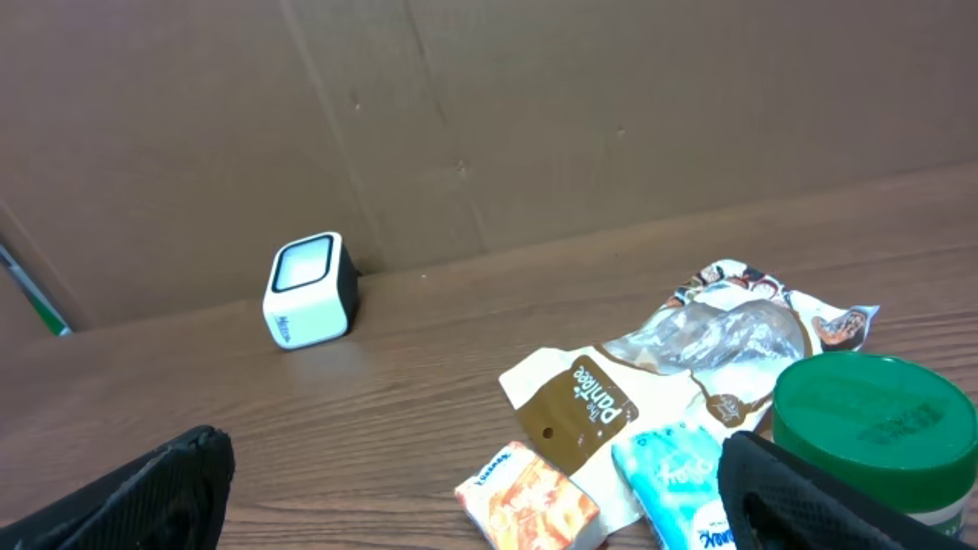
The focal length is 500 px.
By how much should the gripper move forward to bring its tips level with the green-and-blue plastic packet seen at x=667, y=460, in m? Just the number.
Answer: 0.118
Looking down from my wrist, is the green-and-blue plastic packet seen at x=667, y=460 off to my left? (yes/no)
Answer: no
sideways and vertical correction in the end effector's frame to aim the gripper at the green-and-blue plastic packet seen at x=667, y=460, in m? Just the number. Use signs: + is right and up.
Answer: 0.092, -0.120
